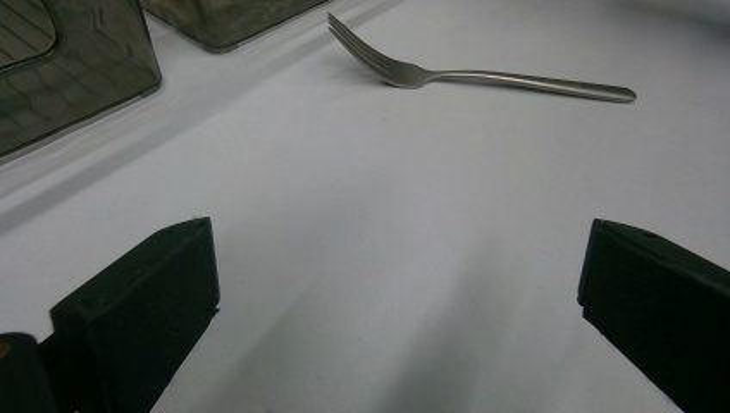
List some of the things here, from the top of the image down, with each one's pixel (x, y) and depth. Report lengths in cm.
- clear plastic container: [64, 64]; 14.0 cm
- silver metal fork: [400, 74]; 21.0 cm

